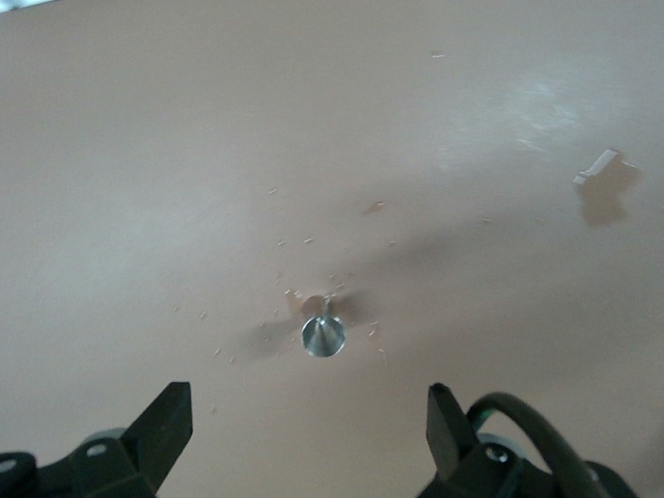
Looking through the camera, the spot at pixel (274, 288) is about 0.541 metres away.
From the look of it, the spot at pixel (434, 99) is 0.541 metres from the camera.
The camera is separated from the spot at pixel (17, 113) by 0.485 metres.
Measured from the camera, the spot at pixel (265, 66) is 0.512 metres away.
Straight-line distance, the spot at pixel (425, 286) to the spot at pixel (265, 66): 0.363 metres.
Looking through the camera, the spot at pixel (385, 93) is about 0.533 metres away.
